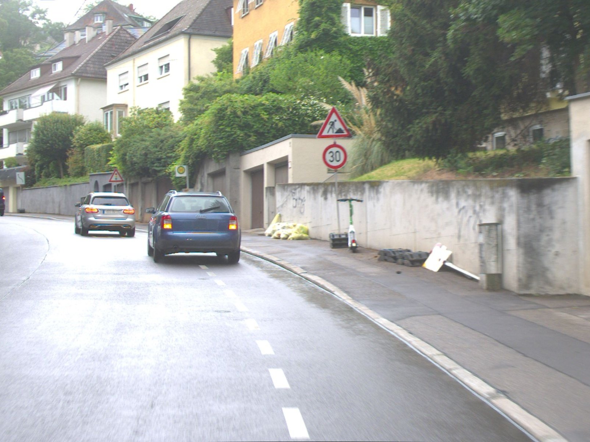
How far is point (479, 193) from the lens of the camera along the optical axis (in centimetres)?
1990

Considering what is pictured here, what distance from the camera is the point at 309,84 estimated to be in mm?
48232

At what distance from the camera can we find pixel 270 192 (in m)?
46.0

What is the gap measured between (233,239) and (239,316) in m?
9.01

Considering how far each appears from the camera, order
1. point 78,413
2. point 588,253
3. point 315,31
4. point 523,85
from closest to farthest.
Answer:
point 78,413 → point 588,253 → point 523,85 → point 315,31

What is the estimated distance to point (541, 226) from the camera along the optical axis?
17.2 meters

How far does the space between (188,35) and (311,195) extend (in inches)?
1783

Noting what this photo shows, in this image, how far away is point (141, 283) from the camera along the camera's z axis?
64.6 ft

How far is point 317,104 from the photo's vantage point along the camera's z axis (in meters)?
47.5

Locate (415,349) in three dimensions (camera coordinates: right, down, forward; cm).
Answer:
(117, 125, 1233)

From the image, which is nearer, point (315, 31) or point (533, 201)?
point (533, 201)

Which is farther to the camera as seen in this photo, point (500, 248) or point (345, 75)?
point (345, 75)

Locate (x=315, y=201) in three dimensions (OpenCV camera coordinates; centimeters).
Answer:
(57, -54, 3527)

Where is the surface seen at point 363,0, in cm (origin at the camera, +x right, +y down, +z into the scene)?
(291, -929, 5344)

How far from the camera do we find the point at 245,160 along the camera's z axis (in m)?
47.3

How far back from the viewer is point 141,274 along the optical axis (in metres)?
21.4

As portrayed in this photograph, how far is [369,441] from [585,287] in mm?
9833

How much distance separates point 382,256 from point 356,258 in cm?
57

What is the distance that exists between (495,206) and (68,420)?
1160 centimetres

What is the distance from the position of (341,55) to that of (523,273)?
31.7m

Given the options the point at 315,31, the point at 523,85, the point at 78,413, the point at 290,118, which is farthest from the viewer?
the point at 315,31

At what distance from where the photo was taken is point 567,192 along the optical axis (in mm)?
17146

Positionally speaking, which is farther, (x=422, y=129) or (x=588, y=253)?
(x=422, y=129)
